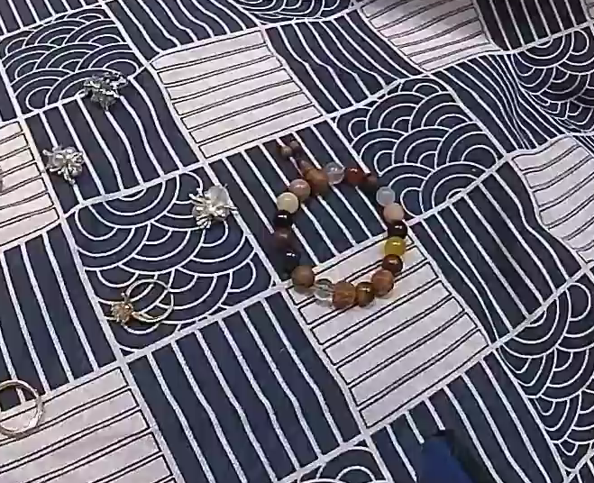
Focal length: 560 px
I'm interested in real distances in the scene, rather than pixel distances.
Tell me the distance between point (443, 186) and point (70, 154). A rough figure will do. Approximately 19 cm
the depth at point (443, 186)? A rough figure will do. Approximately 29 cm
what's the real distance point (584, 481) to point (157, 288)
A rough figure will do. Approximately 21 cm
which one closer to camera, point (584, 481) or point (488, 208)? Point (584, 481)
